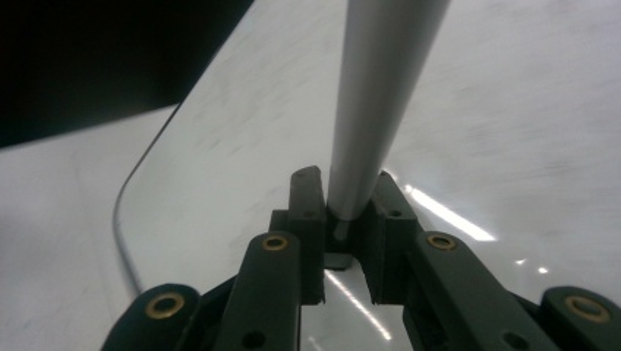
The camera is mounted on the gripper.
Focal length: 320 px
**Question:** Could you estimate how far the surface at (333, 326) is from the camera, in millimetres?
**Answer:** About 109 millimetres

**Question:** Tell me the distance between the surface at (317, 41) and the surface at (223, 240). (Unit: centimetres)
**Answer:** About 11.2 centimetres

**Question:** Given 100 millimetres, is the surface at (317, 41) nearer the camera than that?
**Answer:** Nope

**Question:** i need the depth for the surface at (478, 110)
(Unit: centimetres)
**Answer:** About 10.9 centimetres

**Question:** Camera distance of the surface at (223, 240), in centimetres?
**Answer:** About 15.2 centimetres

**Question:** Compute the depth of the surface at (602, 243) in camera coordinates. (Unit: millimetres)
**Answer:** About 80 millimetres

